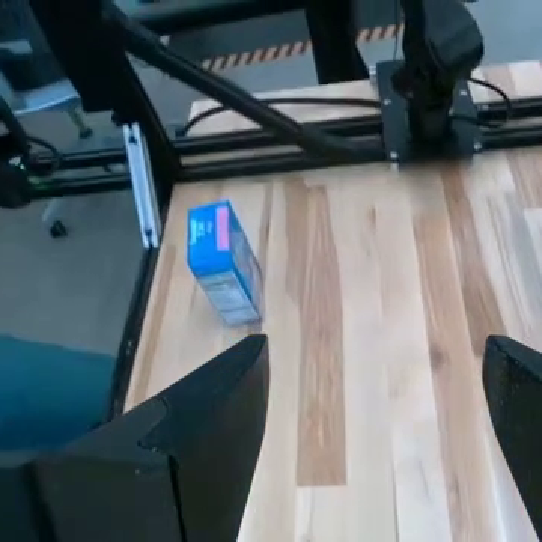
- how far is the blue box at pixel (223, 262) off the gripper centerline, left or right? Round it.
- Left by 0.12 m.
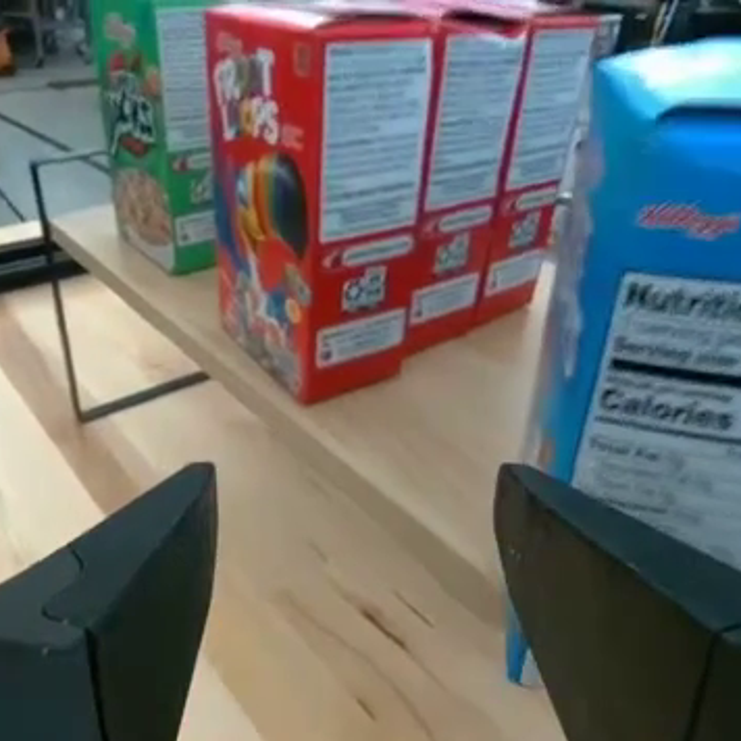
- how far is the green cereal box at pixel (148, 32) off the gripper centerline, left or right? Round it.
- Left by 0.07 m.
